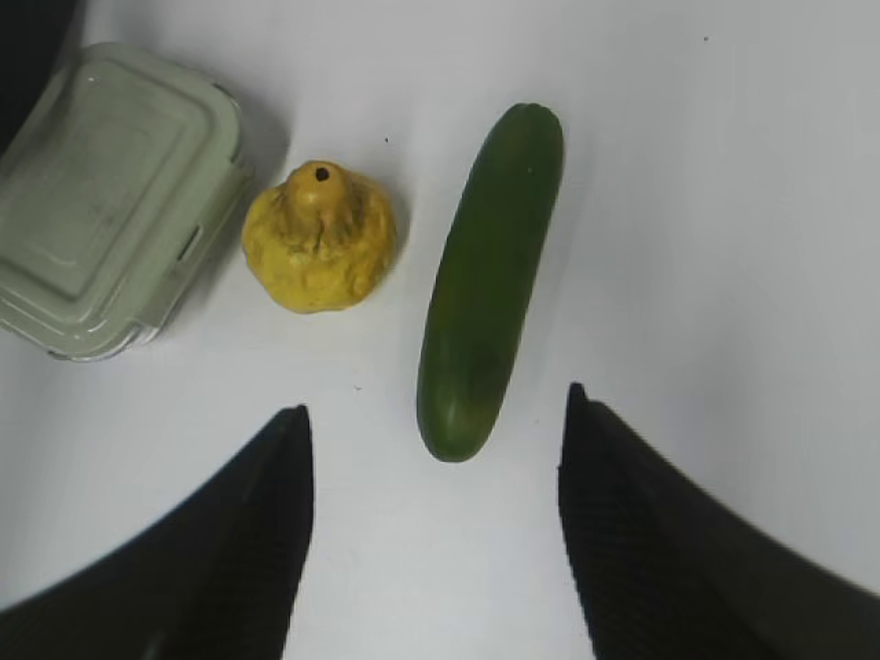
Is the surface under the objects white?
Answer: Yes, it's white.
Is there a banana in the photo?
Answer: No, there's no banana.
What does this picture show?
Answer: A dark green cucumber-like vegetable, a bumpy yellow fruit-like object and a pale green container lie on a white surface, with two dark gripper fingers reaching in from the bottom.
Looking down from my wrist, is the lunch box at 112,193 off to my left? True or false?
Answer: true
